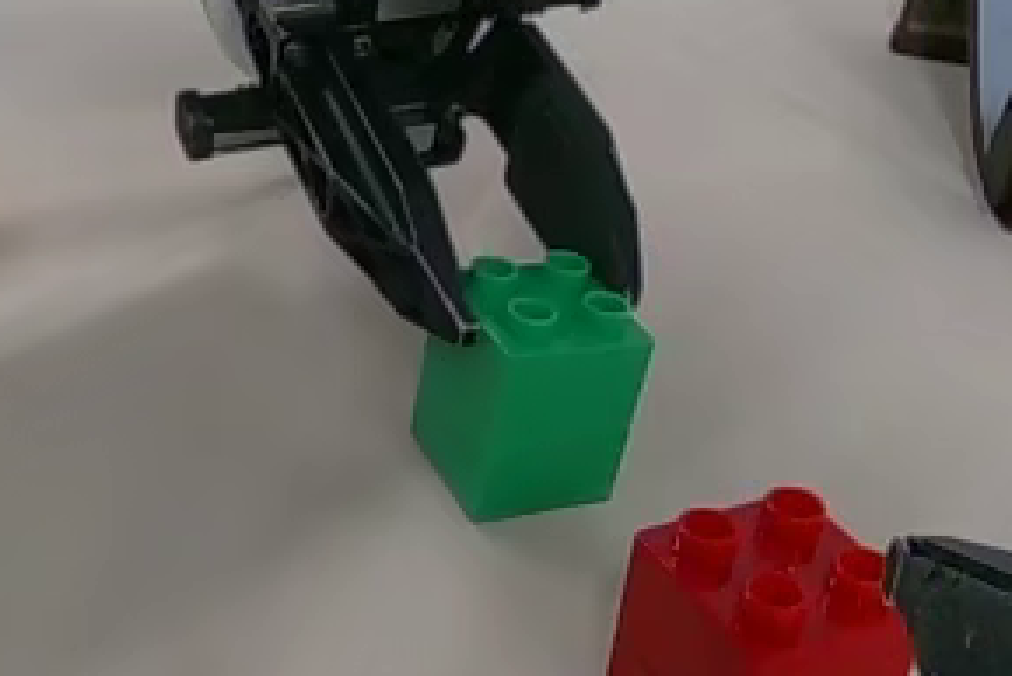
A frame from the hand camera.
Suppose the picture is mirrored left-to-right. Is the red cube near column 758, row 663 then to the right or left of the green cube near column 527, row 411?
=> Left.
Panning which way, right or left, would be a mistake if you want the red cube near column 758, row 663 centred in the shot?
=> Left.
